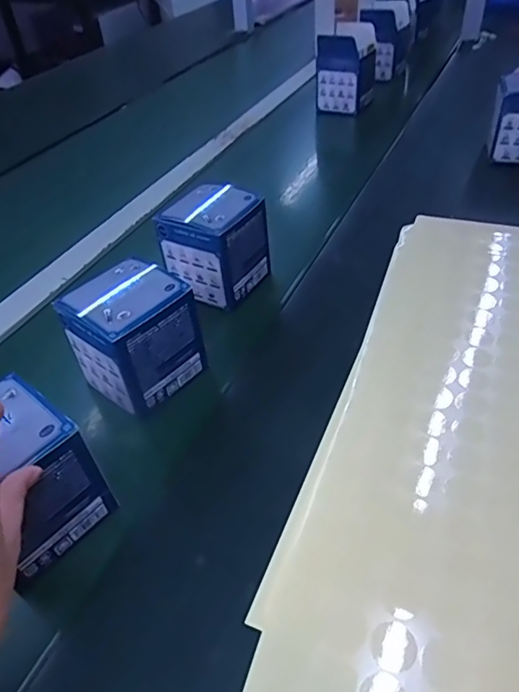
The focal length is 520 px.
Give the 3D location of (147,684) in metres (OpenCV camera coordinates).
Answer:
(-0.063, 0.191, 0.291)

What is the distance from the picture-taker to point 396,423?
1.293 feet

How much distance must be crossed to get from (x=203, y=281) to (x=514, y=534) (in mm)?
346

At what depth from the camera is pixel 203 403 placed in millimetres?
468

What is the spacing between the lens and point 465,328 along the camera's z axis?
1.523 feet

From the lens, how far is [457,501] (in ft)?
1.109

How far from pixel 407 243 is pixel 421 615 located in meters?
0.417

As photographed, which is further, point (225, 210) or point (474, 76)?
point (474, 76)

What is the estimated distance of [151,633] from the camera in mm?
314

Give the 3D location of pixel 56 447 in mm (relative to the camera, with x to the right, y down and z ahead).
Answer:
(-121, 60, 307)

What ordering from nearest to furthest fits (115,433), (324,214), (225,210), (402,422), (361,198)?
1. (402,422)
2. (115,433)
3. (225,210)
4. (361,198)
5. (324,214)

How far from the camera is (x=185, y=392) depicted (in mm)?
466

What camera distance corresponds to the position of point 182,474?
438mm

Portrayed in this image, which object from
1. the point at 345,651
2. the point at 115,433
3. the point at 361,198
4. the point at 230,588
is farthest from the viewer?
the point at 361,198

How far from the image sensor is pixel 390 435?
38.5 cm

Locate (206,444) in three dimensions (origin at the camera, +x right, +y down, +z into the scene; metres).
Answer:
(-0.047, 0.087, 0.454)

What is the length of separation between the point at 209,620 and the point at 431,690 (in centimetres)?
12.7

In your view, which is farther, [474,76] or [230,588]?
[474,76]

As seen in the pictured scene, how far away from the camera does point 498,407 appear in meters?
0.400

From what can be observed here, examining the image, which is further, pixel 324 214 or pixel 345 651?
pixel 324 214

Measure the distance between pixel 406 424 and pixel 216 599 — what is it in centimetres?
18.3

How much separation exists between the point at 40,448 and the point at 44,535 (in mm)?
67

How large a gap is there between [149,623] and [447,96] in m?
1.226
